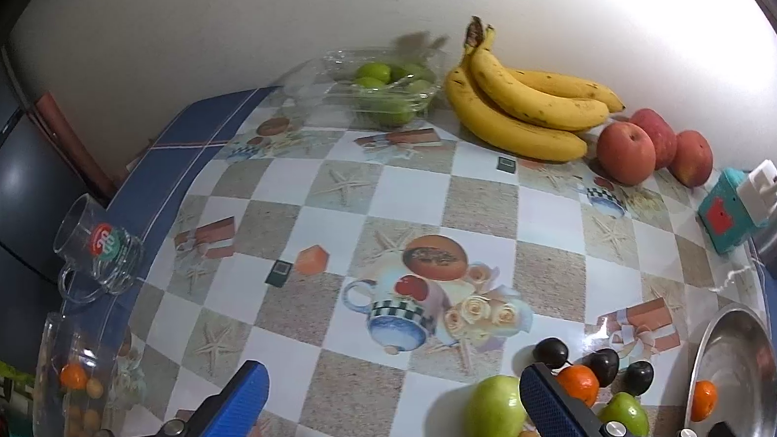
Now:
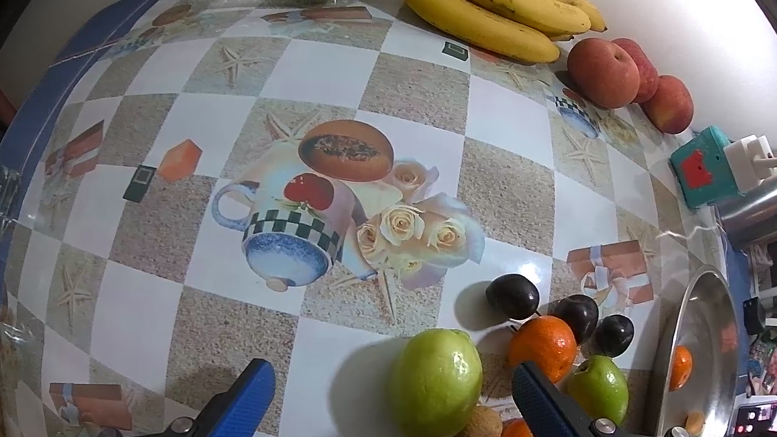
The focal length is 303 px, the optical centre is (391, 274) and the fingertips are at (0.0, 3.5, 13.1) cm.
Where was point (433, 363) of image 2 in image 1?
[492, 394]
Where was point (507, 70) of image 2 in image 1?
[547, 174]
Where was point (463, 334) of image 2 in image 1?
[514, 378]
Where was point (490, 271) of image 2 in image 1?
[536, 337]
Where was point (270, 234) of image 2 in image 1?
[386, 317]
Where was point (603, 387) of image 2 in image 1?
[622, 414]
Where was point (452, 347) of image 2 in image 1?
[505, 384]
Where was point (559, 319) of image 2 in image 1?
[584, 366]
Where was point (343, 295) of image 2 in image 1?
[436, 357]
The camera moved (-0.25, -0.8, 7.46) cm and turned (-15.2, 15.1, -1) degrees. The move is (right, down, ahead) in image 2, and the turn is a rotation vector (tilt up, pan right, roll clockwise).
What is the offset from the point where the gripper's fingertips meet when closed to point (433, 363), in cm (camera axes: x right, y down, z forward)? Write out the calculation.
In image 1: (492, 394)
Lens distortion: too large to triangulate
Estimated depth ≈ 10.8 cm
Right of the camera ≈ 1.6 cm
Down from the camera ≈ 3.3 cm
From the fingertips = (right, down, depth) - fingertips = (1.6, 3.3, 10.8) - (0.0, 3.5, 13.1) = (1.6, -0.2, -2.3) cm
If I closed now, would that point be between the fingertips? yes
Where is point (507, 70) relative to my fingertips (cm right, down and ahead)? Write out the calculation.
In image 1: (547, 174)
Lens distortion: large, but it mostly cancels out here
Corrected for the turn = (547, 174) rotated by (15.2, -15.1, 1) degrees = (471, 92)
Parallax in x = 471 - 507 = -36 px
Pixels from centre = 471 - 391 = 80 px
Depth = (focal length * move right - pixels from centre * move ahead) / parallax = (303 * (-0.25) - 80 * 7.46) / (-36) = (-75.75 - 596.8) / (-36) = -672.55 / (-36) = 18.7 cm
Right of the camera ≈ 9.2 cm
Down from the camera ≈ -16.1 cm
From the fingertips = (right, down, depth) - fingertips = (9.2, -16.1, 18.7) - (0.0, 3.5, 13.1) = (9.2, -19.6, 5.6) cm
If I closed now, would that point be between the fingertips? no
